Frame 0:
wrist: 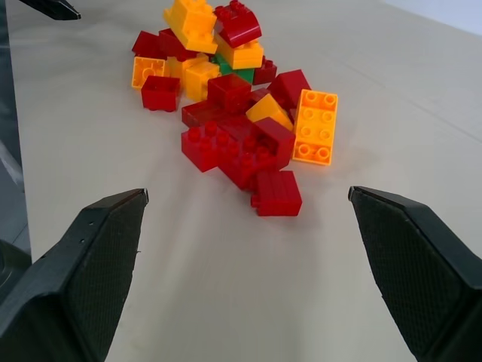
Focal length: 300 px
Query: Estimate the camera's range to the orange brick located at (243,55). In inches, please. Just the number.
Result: 11.4
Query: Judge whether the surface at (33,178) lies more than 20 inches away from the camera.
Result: no
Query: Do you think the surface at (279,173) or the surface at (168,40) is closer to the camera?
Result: surface at (279,173)
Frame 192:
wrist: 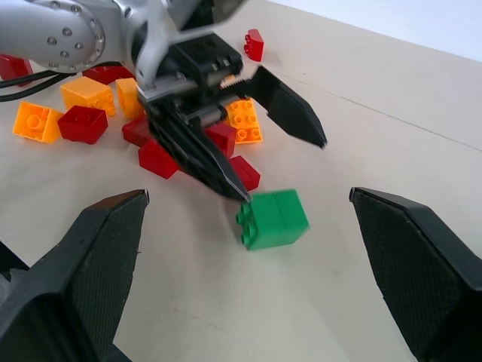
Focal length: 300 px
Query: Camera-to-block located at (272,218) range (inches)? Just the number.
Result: 7.9
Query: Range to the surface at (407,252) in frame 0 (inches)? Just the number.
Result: 2.8
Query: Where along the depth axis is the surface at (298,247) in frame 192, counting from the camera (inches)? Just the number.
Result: 8.7
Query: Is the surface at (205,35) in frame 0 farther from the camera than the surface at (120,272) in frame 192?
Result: yes
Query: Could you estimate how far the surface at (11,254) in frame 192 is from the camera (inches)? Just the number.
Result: 7.7
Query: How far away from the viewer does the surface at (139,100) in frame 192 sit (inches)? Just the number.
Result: 7.0
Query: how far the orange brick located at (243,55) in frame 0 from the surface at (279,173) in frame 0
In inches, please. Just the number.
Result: 5.6
